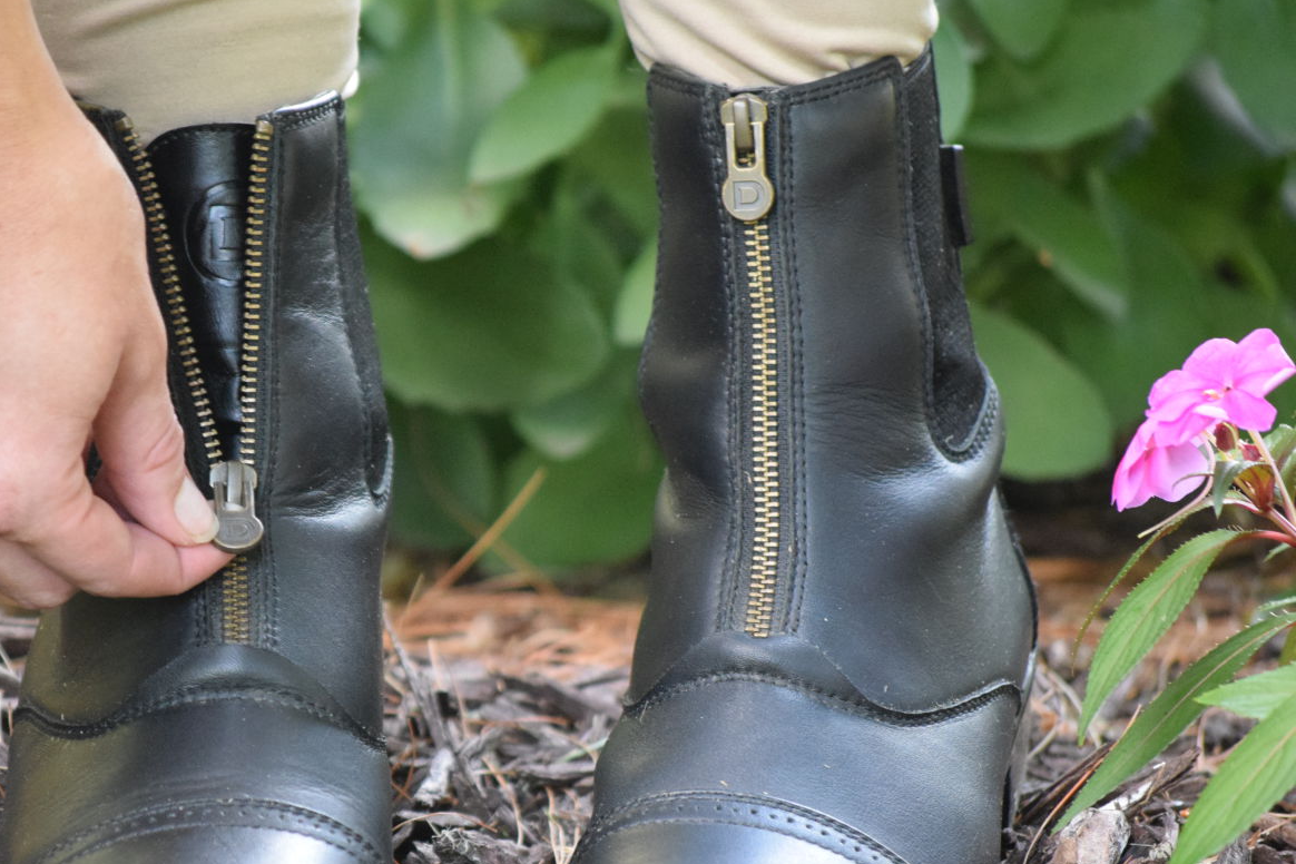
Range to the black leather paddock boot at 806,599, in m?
0.605

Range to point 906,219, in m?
0.607

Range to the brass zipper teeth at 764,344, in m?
0.611

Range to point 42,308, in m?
0.529

